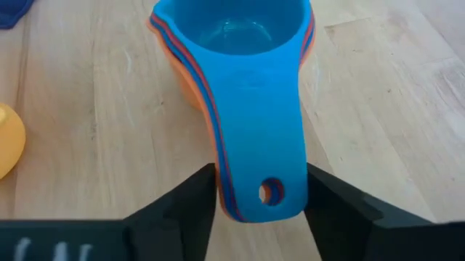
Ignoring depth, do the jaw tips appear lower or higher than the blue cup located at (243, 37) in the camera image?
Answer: lower
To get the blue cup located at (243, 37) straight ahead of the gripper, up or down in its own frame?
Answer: up
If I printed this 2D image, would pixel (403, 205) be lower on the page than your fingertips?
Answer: yes
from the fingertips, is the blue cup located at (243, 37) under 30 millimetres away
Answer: no
